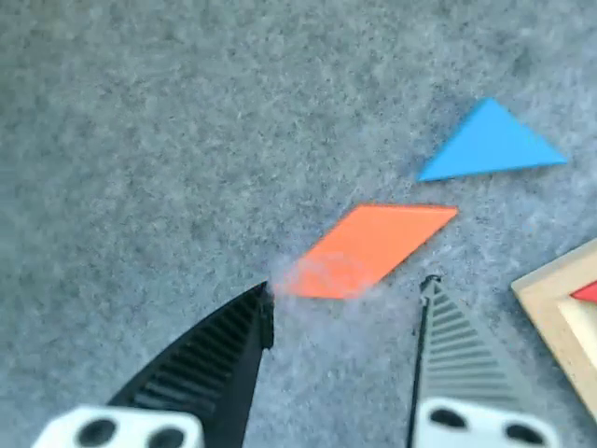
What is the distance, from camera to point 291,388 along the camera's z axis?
0.178m

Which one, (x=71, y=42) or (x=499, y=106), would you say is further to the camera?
(x=71, y=42)

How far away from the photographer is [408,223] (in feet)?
0.478

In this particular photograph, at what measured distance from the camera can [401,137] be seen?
14.9cm

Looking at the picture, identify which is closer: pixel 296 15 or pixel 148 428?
pixel 148 428

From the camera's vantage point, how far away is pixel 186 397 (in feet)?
0.273

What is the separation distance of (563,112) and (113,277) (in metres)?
0.180

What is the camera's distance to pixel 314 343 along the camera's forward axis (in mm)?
171

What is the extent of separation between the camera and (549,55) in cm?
13.7

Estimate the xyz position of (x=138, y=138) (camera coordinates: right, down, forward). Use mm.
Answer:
(-62, -33, 163)

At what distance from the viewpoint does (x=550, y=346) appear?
14.9 centimetres

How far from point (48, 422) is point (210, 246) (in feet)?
0.409

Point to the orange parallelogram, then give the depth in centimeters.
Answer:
(373, 245), 14.9 centimeters

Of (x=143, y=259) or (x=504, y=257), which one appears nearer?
(x=504, y=257)

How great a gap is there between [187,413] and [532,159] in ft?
0.410

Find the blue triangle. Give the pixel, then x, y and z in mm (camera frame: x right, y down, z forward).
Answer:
(490,144), at (62, -26, 137)

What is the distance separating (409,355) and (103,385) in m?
0.136

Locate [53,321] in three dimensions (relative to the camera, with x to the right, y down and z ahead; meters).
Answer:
(-0.108, 0.043, 0.188)

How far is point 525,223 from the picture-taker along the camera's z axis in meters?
0.149
